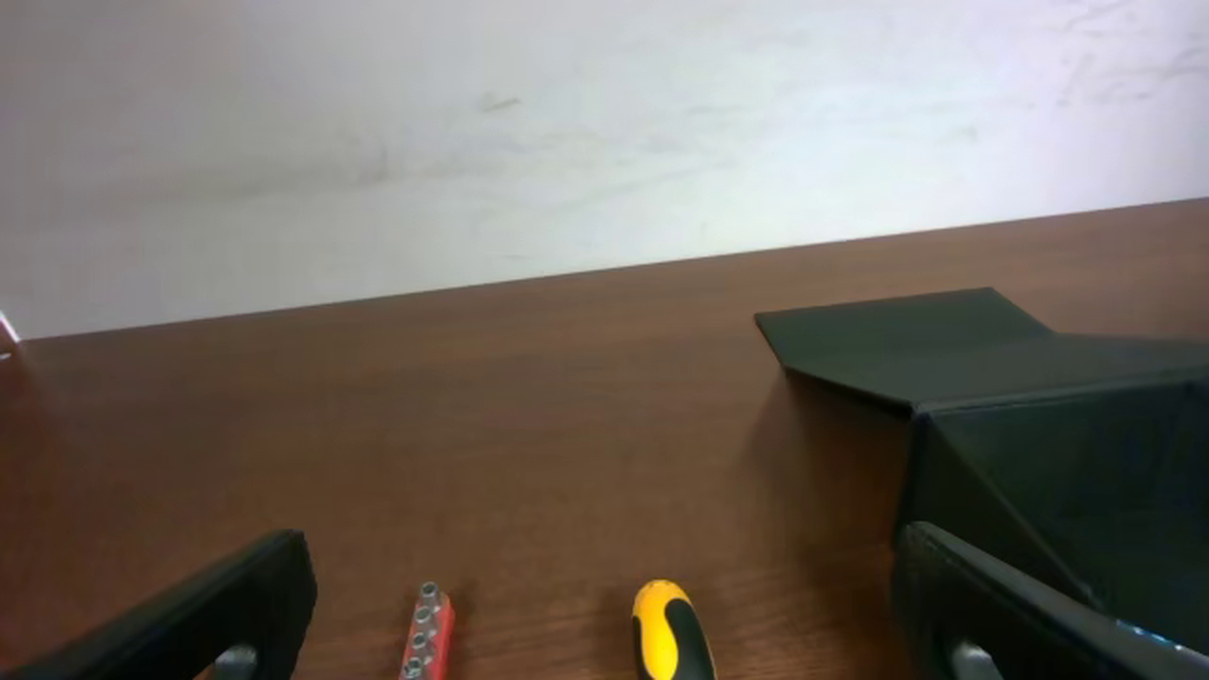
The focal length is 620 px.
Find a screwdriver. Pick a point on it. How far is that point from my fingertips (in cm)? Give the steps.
Where the fingertips would meet: pixel (600, 558), depth ≈ 9.5 cm
Screwdriver: pixel (669, 626), depth ≈ 24.2 cm
Forward = object depth - fingertip depth = 24.2 - 9.5 = 14.7 cm
Right of the fingertips ≈ 2.6 cm
Down from the fingertips ≈ 7.9 cm
Distance = √(forward² + right² + down²) = √(14.7² + 2.6² + 7.9²) = 16.9 cm
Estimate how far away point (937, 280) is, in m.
0.55
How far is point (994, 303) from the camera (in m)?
0.50
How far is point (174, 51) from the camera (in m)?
0.52
